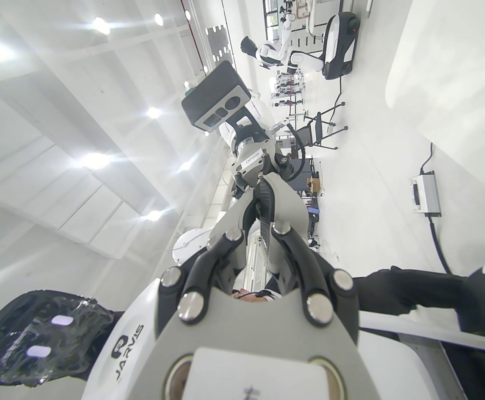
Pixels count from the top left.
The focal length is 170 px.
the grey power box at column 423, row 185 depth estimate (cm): 104.5
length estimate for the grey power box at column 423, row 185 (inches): 10.0
